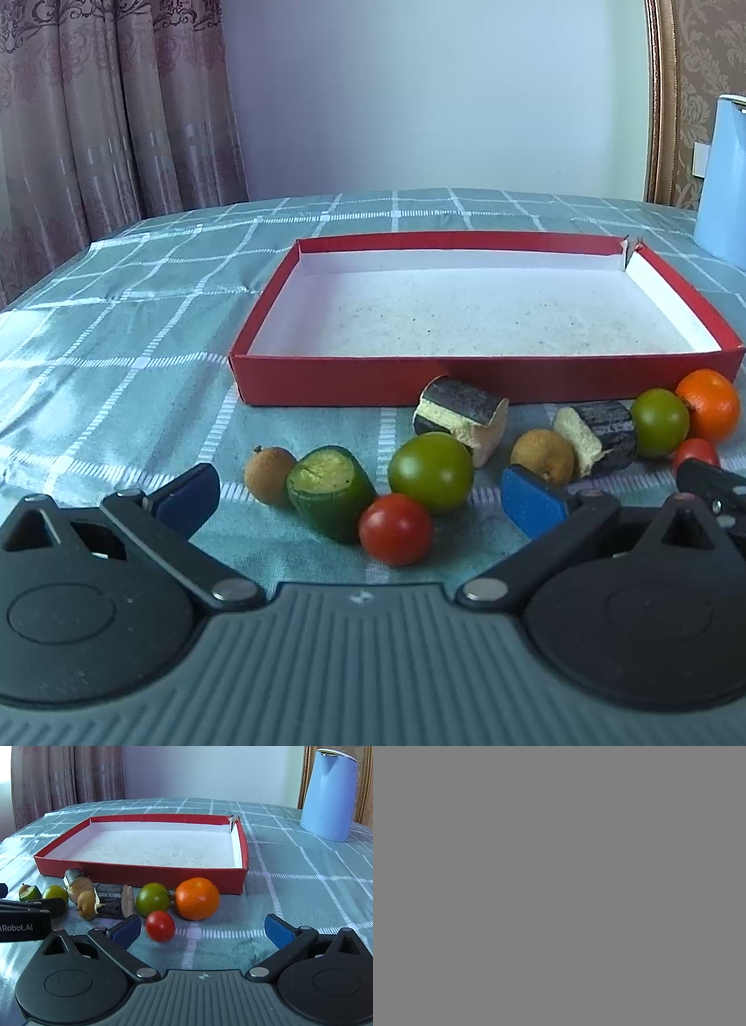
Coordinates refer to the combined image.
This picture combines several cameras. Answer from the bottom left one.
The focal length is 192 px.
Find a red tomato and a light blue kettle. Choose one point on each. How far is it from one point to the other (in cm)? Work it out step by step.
Red tomato: pixel (160, 926), depth ≈ 15.1 cm
Light blue kettle: pixel (329, 798), depth ≈ 37.3 cm
Gap in the image plane ≈ 41.2 cm
Depth gap = 37.3 - 15.1 = 22.2 cm
Straight-line distance = √(gap in the image plane² + depth gap²) = √(41.2² + 22.2²) = 46.8 cm
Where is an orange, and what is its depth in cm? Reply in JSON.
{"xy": [197, 898], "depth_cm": 17.3}
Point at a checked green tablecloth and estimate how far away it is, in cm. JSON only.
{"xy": [320, 879], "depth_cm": 25.2}
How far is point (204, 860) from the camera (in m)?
0.28
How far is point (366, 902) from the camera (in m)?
0.20
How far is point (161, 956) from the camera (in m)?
0.14
